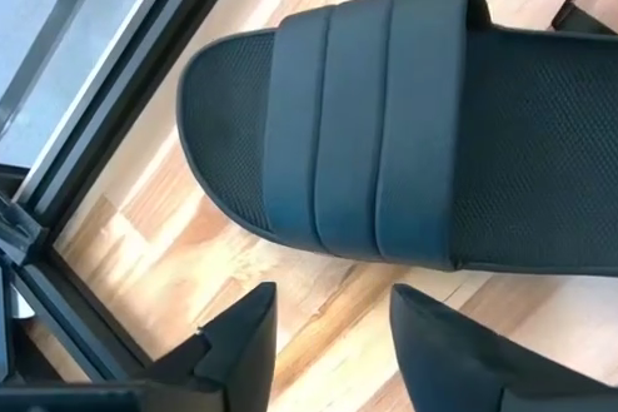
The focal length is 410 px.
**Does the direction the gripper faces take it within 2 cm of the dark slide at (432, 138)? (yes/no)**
no

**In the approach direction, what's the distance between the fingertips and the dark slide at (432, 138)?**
2.2 cm

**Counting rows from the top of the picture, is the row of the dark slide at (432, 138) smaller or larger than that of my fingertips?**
smaller

